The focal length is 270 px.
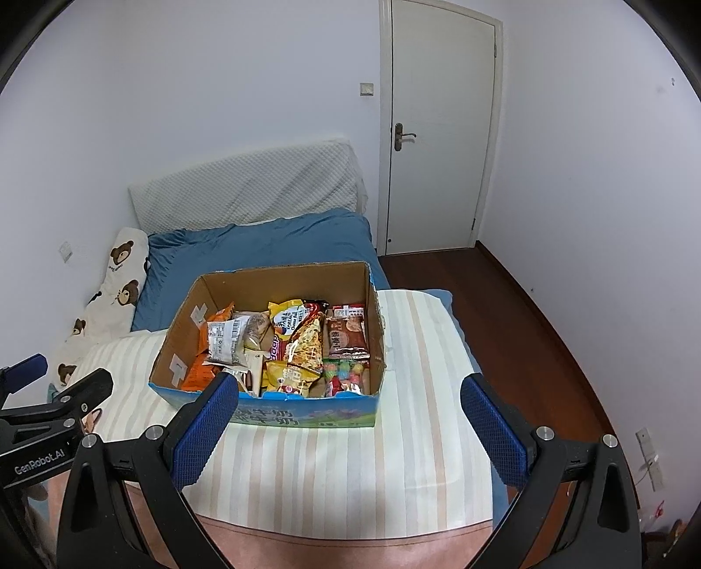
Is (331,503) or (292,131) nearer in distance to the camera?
(331,503)

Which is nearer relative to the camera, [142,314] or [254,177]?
[142,314]

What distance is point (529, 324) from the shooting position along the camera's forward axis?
1.453m

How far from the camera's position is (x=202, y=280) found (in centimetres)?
45.2

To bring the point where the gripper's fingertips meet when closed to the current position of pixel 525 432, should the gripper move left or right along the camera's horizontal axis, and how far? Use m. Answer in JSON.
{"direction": "right", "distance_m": 0.055}

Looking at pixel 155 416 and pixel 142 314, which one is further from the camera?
pixel 142 314

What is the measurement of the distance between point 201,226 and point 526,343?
210.4 cm

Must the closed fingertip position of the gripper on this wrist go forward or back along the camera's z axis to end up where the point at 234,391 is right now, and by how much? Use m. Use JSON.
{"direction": "back", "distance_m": 0.027}

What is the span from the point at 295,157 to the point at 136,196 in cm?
104.6

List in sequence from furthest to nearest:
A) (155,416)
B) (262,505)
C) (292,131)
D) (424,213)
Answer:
(424,213)
(292,131)
(155,416)
(262,505)

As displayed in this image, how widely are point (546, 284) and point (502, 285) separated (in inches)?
15.53

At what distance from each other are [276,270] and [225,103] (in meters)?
1.324

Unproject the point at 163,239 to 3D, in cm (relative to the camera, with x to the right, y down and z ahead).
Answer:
(-109.3, -34.0, 132.2)

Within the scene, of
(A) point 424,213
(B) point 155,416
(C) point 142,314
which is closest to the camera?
(B) point 155,416

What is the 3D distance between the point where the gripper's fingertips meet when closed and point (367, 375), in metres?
0.271

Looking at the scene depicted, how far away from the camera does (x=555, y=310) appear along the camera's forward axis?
4.275 feet

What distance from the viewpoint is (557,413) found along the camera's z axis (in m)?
1.001

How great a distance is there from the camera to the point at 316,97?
3.905ft

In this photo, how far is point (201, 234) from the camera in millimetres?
1382

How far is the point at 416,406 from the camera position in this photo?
345 mm

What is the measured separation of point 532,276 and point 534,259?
0.114 metres

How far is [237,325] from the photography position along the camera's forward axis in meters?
0.382

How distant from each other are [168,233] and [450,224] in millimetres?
1974

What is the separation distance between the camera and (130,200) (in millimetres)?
1216

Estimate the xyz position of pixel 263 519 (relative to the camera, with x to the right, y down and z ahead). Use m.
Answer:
(-0.106, 0.286, 0.244)

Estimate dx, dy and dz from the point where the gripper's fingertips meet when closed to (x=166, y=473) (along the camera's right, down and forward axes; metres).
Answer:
(-0.048, 0.010, -0.082)

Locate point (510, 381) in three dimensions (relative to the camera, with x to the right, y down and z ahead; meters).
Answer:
(0.872, 0.453, 1.186)
